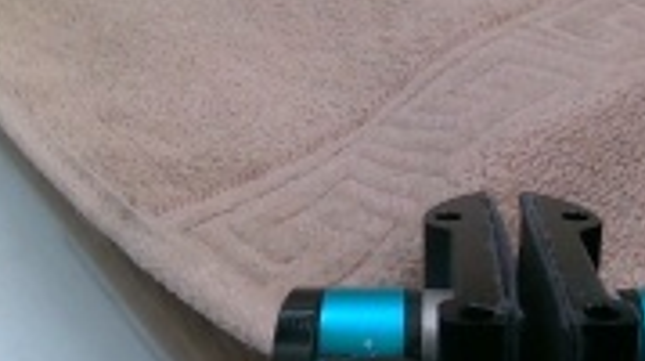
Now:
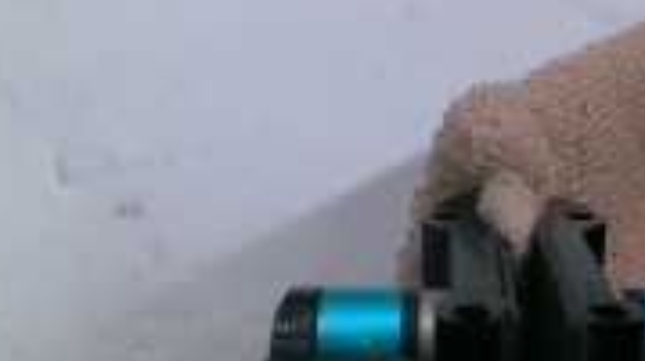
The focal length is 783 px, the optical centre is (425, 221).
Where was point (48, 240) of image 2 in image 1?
out of view
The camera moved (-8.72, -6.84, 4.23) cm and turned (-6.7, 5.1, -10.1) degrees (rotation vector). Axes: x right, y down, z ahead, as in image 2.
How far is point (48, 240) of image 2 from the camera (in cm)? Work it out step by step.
Match in image 1: out of view, so can't triangulate
Depth ≈ 14.1 cm
